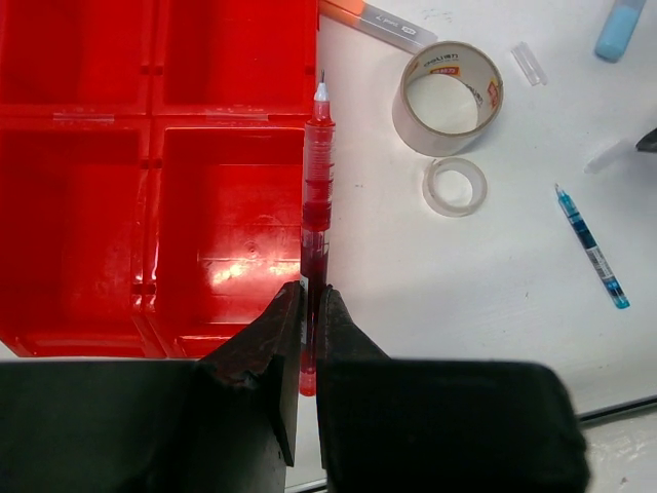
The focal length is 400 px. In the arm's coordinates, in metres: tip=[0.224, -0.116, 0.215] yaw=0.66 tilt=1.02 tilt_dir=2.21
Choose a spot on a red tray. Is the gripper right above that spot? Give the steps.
Red tray: at (154, 113)
Going straight down, the gripper lands at: (315, 301)
Error right in the picture ≈ -0.116 m
Error up in the picture ≈ 0.132 m
Picture right, in the arm's axes = (cos(yaw), sin(yaw)) = (cos(0.66), sin(0.66)) = (0.790, 0.613)
Picture up, in the arm's axes = (-sin(yaw), cos(yaw)) = (-0.613, 0.790)
Move = error right × picture right + error up × picture up = -0.116 × (0.790, 0.613) + 0.132 × (-0.613, 0.790) = (-0.173, 0.033) m
Goal = tip + move = (0.224, -0.116) + (-0.173, 0.033) = (0.051, -0.083) m
Length of the move = √((-0.173)² + 0.033²) = 0.176 m
Lined up (within 0.02 m)? 0.176 ≥ 0.02, so no
